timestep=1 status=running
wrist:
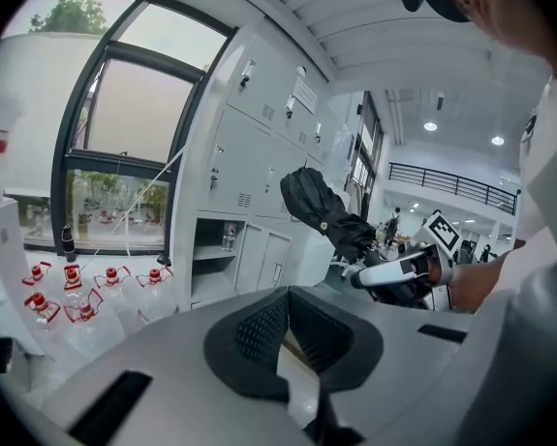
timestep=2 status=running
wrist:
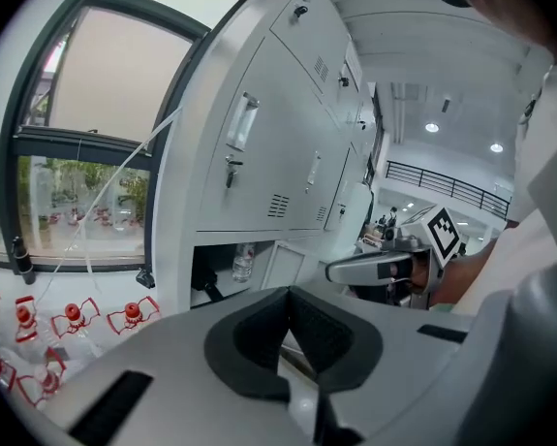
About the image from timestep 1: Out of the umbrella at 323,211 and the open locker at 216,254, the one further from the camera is the open locker.
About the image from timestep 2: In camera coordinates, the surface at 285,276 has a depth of 47 cm.
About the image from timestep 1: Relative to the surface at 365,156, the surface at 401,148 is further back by 119 cm.
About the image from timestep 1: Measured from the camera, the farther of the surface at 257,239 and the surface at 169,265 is the surface at 169,265.
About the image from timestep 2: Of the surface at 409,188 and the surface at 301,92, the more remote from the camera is the surface at 409,188.
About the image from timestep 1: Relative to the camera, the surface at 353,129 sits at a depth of 210 cm.
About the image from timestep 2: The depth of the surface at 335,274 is 17 cm.
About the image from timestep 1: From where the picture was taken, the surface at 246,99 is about 53 cm away.
